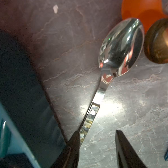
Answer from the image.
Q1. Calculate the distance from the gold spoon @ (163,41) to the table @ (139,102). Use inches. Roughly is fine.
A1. 3 in

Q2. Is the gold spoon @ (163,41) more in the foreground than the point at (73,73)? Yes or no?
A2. Yes

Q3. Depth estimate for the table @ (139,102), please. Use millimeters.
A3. 127 mm

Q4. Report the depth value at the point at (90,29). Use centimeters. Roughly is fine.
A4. 11 cm

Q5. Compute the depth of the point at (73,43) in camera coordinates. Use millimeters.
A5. 121 mm

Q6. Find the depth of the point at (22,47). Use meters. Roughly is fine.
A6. 0.13 m

